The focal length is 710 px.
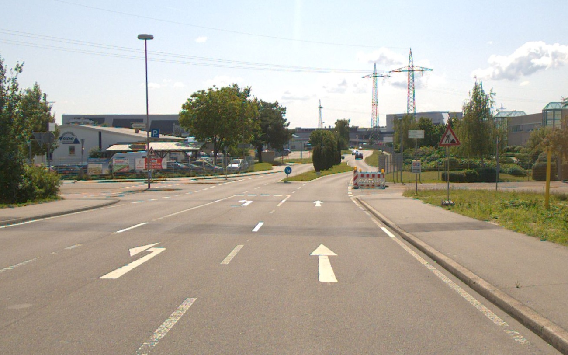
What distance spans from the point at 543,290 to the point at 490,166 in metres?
53.0

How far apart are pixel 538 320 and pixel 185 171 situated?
68.8 metres

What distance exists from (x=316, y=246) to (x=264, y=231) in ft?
10.7

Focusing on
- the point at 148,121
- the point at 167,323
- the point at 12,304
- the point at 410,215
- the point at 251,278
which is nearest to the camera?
the point at 167,323

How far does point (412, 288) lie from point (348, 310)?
1662mm

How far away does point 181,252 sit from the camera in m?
13.2

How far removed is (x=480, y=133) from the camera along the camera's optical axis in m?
61.9

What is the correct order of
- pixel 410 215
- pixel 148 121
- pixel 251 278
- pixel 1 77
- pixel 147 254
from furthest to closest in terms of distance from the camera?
pixel 148 121
pixel 1 77
pixel 410 215
pixel 147 254
pixel 251 278

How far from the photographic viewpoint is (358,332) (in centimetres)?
679

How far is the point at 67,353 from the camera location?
5913mm

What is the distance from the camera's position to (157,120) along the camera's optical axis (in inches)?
1981

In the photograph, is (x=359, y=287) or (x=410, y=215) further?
(x=410, y=215)

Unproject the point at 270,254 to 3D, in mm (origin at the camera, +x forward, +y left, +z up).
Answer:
(13021, 248, -1344)

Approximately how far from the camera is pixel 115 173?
219ft

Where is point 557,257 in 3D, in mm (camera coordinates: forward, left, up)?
(11170, -4395, -1231)

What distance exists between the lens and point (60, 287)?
9.38 meters

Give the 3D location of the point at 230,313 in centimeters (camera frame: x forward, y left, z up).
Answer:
(768, 58, -140)

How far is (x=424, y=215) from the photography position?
21621mm

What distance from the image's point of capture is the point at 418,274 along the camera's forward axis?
417 inches

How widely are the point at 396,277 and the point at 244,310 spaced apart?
323 centimetres

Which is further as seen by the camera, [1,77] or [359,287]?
[1,77]

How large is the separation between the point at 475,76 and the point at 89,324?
59947 millimetres

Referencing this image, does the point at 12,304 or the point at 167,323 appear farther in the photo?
the point at 12,304
